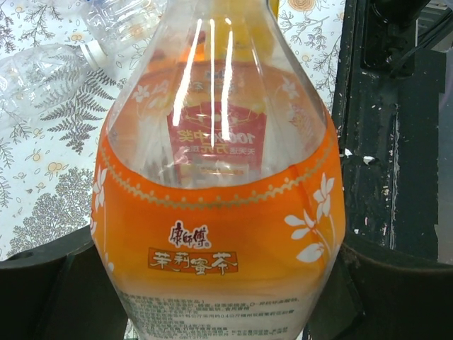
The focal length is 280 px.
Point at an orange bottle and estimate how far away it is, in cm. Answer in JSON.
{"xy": [217, 222], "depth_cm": 6.1}
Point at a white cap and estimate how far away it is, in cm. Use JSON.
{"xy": [92, 49], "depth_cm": 32.2}
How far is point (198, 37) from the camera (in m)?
0.070
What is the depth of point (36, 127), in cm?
34.3
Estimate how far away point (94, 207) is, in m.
0.076
